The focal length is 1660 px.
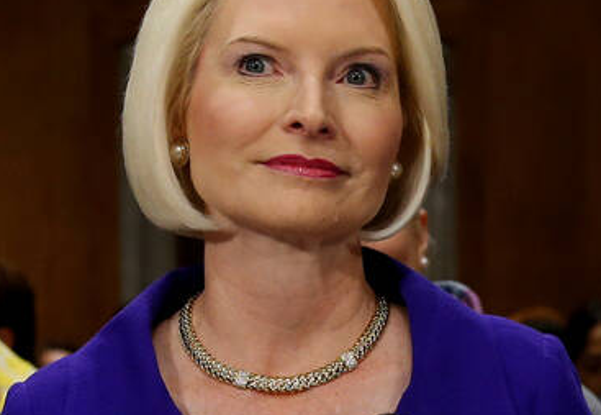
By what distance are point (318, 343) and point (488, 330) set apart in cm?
22

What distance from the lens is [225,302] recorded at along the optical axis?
7.03 feet

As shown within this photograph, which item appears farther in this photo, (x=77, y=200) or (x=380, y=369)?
(x=77, y=200)

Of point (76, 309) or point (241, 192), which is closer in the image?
point (241, 192)

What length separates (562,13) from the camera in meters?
9.34

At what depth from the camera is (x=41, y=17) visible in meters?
9.15

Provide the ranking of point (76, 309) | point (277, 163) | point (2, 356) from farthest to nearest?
point (76, 309), point (2, 356), point (277, 163)

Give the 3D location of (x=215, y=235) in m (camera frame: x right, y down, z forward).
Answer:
(-0.11, 0.04, 2.14)

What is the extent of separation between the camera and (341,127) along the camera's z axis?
202 cm

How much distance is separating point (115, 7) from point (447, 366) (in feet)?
24.1

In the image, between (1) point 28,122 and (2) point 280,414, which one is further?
(1) point 28,122

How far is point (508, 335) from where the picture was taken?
216 cm

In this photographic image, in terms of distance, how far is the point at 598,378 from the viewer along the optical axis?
6173 millimetres

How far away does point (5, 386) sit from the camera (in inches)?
161

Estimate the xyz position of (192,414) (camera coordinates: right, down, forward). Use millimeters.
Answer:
(-137, 261, 2108)

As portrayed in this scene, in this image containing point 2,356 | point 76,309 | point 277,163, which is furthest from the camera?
point 76,309

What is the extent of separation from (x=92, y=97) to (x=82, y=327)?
1.27 meters

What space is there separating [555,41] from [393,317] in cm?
731

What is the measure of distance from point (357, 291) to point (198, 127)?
307 millimetres

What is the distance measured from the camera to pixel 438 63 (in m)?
2.15

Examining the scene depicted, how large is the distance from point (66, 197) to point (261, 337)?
7161 mm

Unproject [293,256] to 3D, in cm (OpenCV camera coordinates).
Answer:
(-1, 6, 210)

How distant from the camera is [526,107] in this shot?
935 centimetres
